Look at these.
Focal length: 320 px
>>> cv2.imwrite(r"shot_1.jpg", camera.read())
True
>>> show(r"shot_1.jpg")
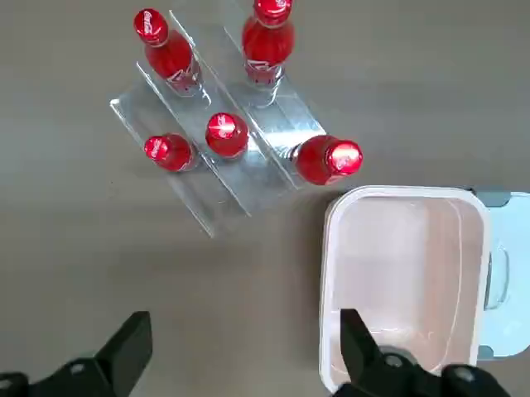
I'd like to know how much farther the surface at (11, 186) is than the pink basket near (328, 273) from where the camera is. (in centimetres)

10.9 centimeters

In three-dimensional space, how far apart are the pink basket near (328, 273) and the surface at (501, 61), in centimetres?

49.4 centimeters

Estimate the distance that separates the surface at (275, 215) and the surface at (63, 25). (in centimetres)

48.5 centimeters

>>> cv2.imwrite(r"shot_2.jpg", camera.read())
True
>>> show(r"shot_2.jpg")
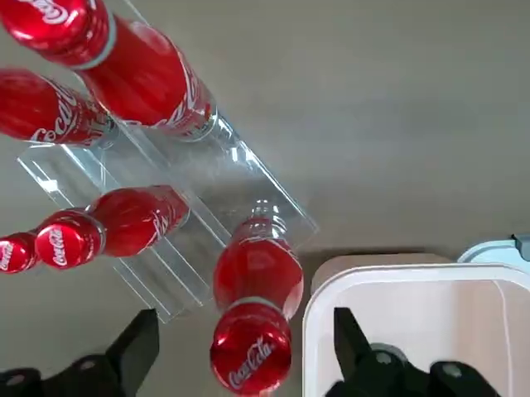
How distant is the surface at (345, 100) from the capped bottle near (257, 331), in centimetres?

36.8 centimeters

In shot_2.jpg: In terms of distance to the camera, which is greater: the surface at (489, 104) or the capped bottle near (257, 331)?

the surface at (489, 104)

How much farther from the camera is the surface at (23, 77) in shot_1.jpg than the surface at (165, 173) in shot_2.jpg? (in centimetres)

11.5 centimeters

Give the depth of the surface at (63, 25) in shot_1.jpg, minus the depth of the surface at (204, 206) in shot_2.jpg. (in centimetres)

10.3 centimeters

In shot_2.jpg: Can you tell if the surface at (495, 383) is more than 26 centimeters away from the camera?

yes

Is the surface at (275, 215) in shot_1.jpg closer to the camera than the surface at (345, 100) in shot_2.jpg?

no

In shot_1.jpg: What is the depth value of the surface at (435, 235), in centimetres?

57.3 centimeters

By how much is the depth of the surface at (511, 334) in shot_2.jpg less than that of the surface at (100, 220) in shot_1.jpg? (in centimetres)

23.9 centimeters

